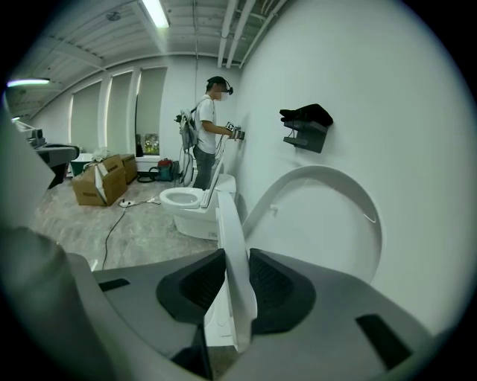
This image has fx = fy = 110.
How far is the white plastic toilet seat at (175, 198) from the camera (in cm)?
104.9
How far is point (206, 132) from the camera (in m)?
1.107
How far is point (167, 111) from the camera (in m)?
1.817
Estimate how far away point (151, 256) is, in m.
0.780
